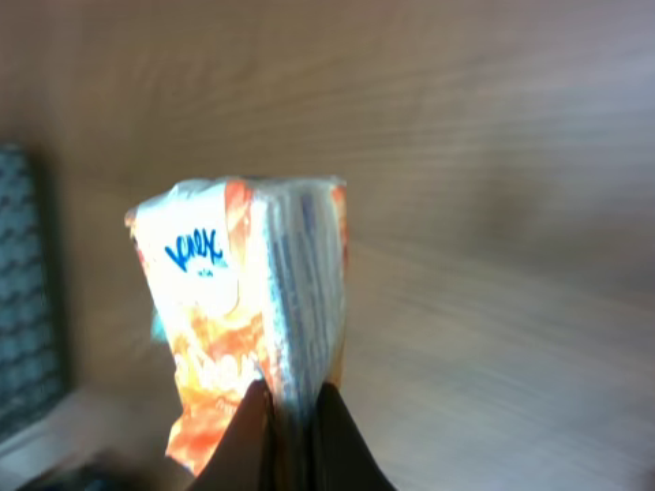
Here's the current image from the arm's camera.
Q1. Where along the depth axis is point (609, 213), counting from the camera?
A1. That's 23.6 cm.

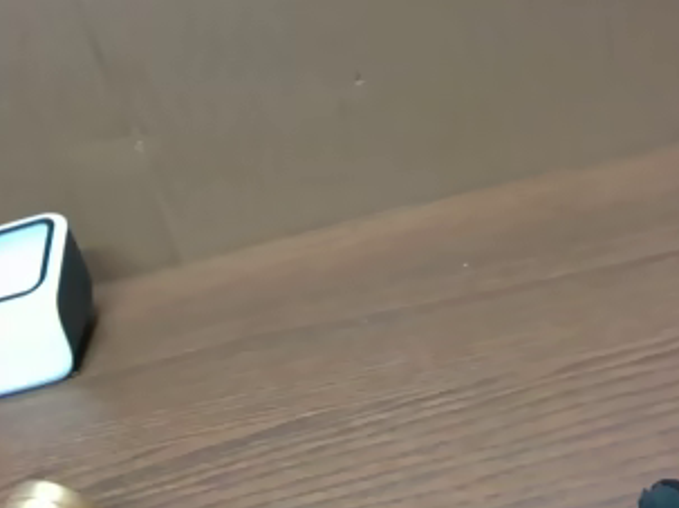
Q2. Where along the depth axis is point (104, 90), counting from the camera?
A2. That's 59.1 cm.

